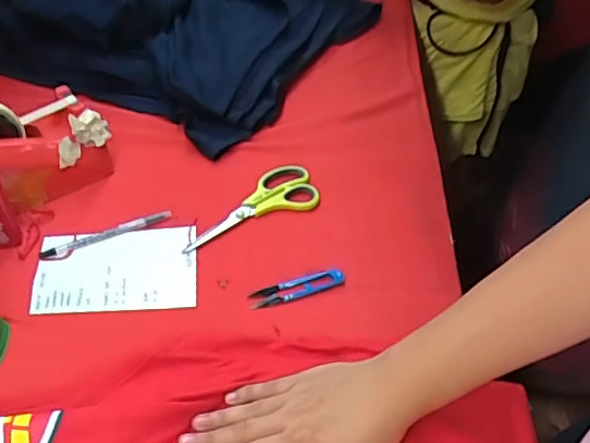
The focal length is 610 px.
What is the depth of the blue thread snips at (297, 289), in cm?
64.5
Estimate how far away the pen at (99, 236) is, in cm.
67.3
